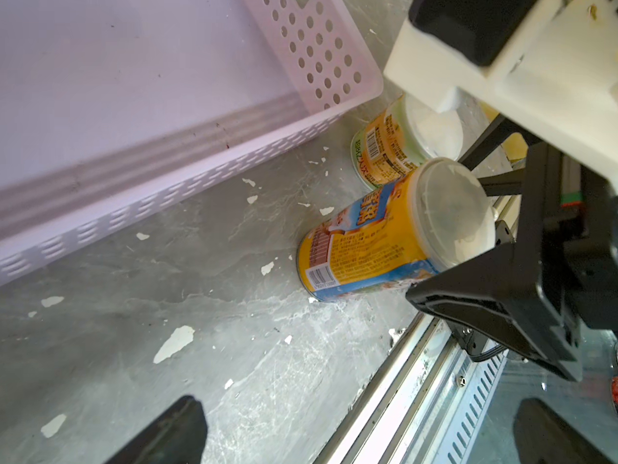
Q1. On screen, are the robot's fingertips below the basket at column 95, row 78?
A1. Yes.

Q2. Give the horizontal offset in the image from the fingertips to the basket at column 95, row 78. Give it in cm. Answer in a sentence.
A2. To be in line with the basket at column 95, row 78, the fingertips should slide 17.2 cm left.

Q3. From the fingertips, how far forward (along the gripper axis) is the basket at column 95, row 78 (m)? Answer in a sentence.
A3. The remaining forward travel before the fingers are even with the basket at column 95, row 78 is 0.175 m.

